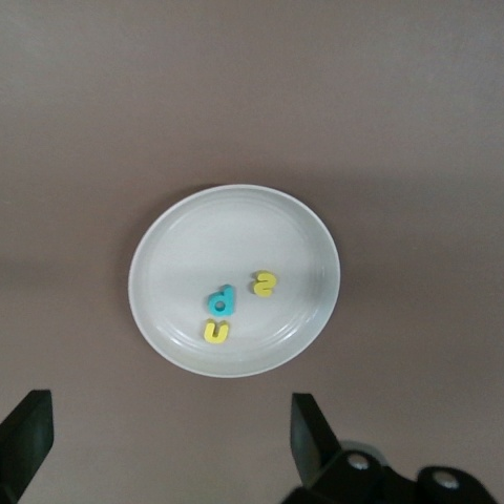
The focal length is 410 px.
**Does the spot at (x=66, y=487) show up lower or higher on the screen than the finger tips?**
lower

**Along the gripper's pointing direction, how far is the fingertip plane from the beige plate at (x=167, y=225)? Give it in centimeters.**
20.8

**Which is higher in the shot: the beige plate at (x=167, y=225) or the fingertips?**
the beige plate at (x=167, y=225)

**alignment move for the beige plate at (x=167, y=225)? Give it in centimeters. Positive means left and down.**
(1.8, -6.1)

